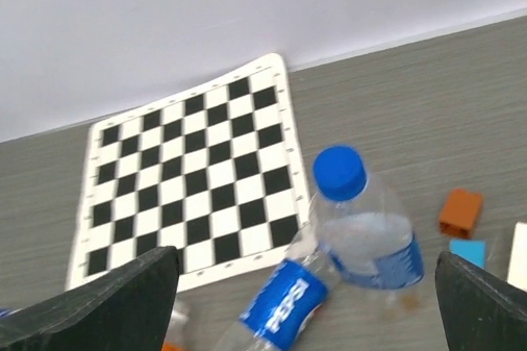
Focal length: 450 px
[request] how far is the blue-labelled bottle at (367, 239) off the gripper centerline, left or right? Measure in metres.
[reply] It's 0.040 m right.
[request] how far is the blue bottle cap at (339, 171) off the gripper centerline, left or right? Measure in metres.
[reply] It's 0.018 m right.
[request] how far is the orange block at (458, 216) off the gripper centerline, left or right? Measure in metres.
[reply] It's 0.144 m right.
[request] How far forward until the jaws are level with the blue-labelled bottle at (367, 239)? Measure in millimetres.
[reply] Around 97 mm forward.
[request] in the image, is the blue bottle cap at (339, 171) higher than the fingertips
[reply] Yes.
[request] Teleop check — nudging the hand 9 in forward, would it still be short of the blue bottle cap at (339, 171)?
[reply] no
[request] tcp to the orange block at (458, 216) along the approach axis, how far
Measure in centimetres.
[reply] 19.1 cm forward.
